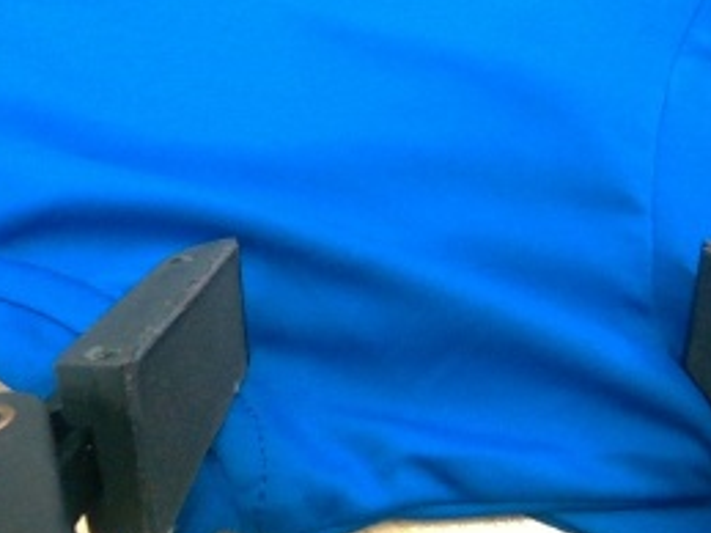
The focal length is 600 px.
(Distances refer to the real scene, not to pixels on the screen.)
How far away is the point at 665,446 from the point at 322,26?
10.9 cm

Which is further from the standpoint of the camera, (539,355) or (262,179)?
(262,179)

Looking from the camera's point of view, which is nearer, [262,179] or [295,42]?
[262,179]

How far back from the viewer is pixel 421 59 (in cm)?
12.2

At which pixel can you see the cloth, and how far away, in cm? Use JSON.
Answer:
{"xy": [382, 89], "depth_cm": 11.8}

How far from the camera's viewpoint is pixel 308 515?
0.086m

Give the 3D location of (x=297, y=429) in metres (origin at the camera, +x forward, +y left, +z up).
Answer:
(0.088, 0.008, -0.023)

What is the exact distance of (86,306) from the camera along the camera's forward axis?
10.0 centimetres

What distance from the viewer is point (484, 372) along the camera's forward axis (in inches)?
3.47

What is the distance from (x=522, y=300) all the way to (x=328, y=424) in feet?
0.114

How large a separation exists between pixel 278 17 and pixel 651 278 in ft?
0.329

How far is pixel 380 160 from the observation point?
10.7 centimetres

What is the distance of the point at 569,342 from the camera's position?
86 millimetres

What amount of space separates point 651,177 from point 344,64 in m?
0.066

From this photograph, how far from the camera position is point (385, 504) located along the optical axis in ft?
0.281

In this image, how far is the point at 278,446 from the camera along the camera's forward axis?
0.086m

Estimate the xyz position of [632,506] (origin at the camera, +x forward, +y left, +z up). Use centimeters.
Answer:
(8.6, -4.1, -3.6)

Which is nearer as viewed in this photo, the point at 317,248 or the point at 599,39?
the point at 317,248
